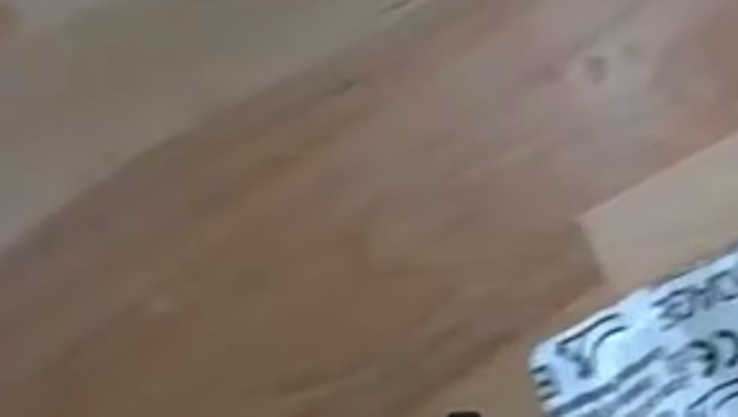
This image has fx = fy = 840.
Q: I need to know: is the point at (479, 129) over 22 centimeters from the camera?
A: No.
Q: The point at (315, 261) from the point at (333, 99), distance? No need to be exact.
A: Close to 2 centimeters.
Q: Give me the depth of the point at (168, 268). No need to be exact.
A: The depth is 10 centimeters.
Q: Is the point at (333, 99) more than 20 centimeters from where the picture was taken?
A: No.
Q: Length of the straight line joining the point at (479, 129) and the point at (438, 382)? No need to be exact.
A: Around 3 centimeters.
